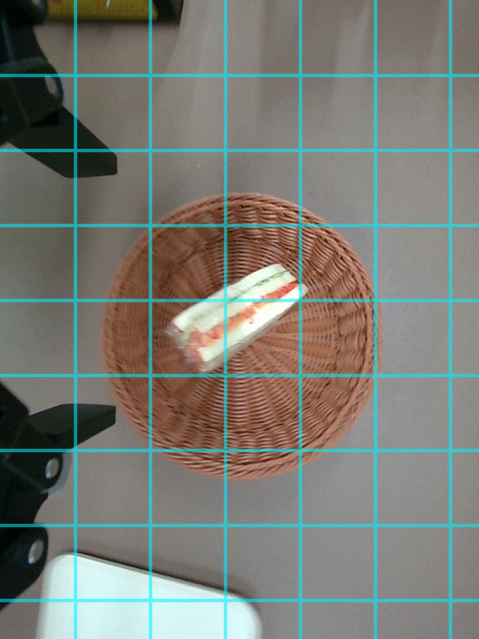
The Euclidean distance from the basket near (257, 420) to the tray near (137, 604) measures 27.3 cm.
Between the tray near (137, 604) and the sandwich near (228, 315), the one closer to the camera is the sandwich.
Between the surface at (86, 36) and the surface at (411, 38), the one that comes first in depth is the surface at (411, 38).
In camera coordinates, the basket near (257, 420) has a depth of 42.9 cm.
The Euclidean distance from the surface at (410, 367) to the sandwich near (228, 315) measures 21.4 cm.
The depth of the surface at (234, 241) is 44.4 cm.
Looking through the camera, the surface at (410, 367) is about 41.5 cm away.
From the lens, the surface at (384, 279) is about 42.2 cm away.
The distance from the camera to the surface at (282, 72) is 44.8 cm.
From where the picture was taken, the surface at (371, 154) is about 42.8 cm away.
